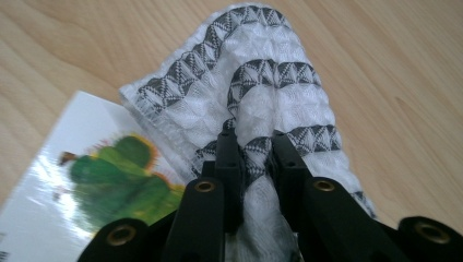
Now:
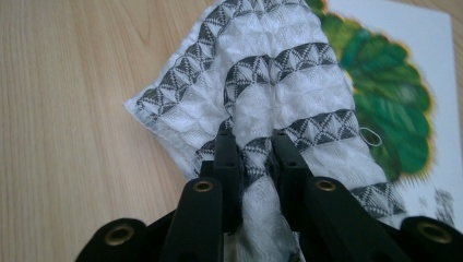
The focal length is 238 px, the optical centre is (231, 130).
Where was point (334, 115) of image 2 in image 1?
moved
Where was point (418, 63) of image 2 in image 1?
hidden
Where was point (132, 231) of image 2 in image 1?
on the gripper
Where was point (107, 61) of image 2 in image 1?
out of view
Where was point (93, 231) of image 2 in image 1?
out of view
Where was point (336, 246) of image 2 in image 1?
on the gripper
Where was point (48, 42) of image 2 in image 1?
out of view
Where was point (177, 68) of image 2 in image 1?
moved
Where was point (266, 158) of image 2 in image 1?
moved
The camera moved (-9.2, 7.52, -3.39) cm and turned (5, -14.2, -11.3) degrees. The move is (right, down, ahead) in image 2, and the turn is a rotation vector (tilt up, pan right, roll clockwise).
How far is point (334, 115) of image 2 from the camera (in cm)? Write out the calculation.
In image 1: it moved, so can't triangulate
Depth by eye ~ 11.1 cm
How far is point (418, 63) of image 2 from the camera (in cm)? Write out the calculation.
In image 1: hidden, so can't triangulate
Depth by eye ~ 16.1 cm
